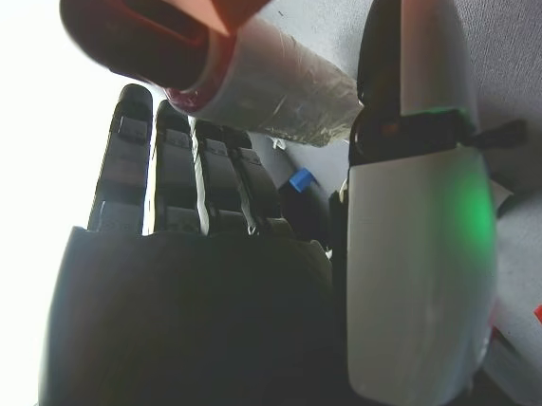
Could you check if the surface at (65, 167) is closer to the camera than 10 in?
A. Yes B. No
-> B. No
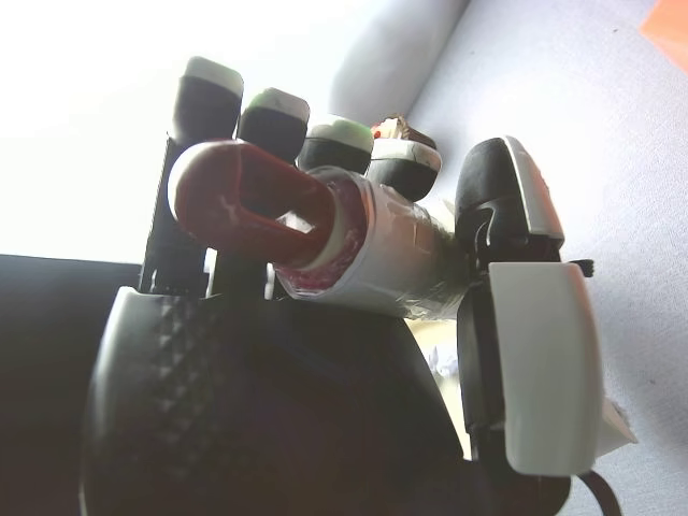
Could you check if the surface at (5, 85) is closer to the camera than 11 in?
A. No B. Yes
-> A. No
